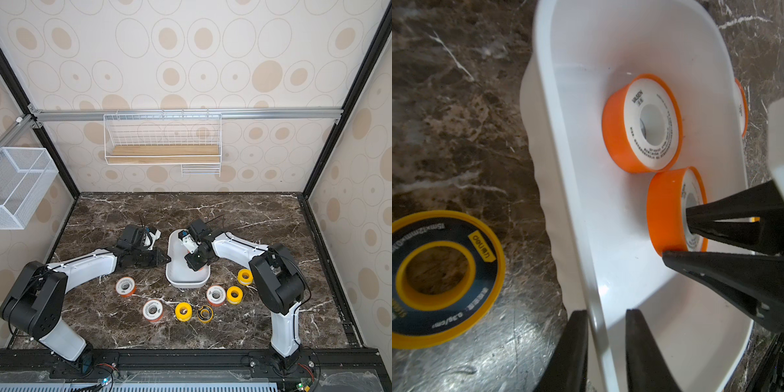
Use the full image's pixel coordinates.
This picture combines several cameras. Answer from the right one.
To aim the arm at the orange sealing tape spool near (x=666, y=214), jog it four centimetres right and one centimetre up.
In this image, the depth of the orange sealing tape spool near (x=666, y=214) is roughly sixteen centimetres.
